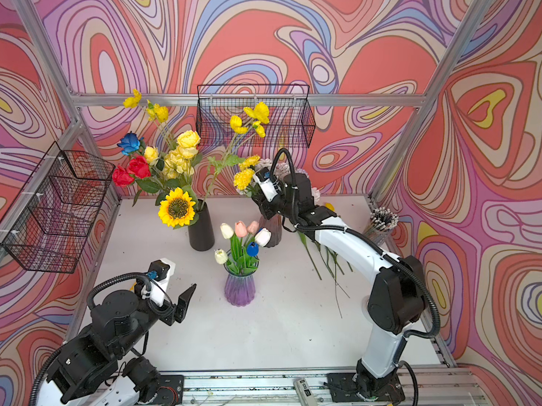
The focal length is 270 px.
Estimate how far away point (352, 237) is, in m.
0.573
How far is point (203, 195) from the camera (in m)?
1.260
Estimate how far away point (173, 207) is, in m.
0.665
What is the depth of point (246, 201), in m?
0.870
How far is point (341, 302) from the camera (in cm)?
91.2
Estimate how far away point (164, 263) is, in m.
0.534
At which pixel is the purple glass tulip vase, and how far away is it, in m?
(239, 292), 0.965 m
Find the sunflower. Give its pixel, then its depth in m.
(176, 210), 0.667 m
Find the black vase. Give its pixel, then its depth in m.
(199, 239), 1.032 m
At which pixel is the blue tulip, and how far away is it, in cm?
(253, 248), 67.8 cm
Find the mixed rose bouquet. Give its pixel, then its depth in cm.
(147, 171), 69.5 cm
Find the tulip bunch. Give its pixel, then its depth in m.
(245, 240), 0.779 m
